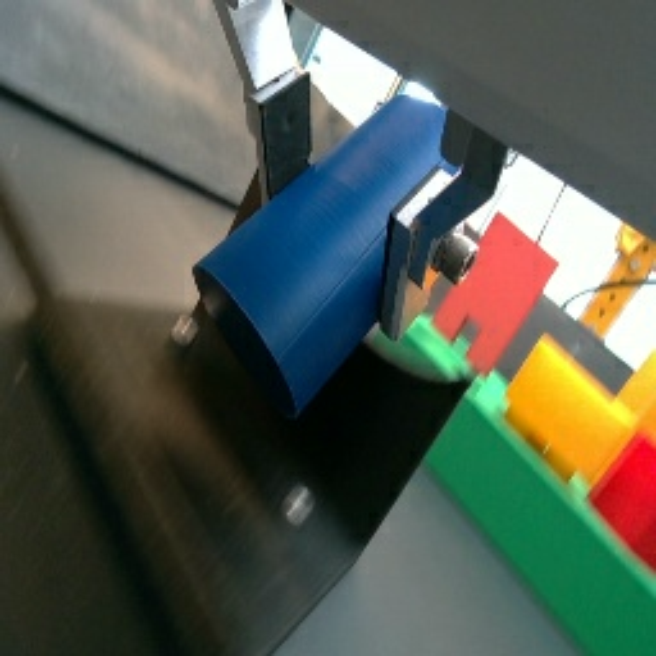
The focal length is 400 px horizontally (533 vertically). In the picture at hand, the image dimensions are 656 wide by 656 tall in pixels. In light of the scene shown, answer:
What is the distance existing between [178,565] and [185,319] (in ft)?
0.28

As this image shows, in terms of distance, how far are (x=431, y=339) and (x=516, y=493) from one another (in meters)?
0.11

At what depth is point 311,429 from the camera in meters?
0.17

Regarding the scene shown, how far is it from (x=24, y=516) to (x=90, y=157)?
0.764ft

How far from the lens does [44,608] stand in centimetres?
8.5

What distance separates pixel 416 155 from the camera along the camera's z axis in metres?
0.14

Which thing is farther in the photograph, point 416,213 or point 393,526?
point 393,526

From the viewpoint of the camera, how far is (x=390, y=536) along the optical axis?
0.628 ft

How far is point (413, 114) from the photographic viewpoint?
0.15m

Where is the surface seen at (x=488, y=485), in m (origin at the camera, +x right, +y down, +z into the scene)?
(0.110, 0.078, 0.262)

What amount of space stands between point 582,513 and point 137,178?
1.146ft

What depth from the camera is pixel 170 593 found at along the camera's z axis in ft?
0.33

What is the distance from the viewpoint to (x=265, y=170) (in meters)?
0.14

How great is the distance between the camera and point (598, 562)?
0.23 m

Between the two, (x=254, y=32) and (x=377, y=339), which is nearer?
(x=254, y=32)

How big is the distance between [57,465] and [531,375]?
26.1cm

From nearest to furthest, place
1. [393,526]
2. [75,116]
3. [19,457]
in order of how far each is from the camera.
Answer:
[19,457] < [393,526] < [75,116]

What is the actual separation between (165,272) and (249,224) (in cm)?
12.1

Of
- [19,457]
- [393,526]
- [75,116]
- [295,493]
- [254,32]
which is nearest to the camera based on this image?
[19,457]

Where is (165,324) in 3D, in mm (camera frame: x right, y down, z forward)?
(-69, -1, 177)

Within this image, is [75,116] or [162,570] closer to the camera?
[162,570]

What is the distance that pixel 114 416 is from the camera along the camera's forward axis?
0.12 meters

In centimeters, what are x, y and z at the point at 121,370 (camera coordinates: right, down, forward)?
(-7.0, 1.1, 13.9)
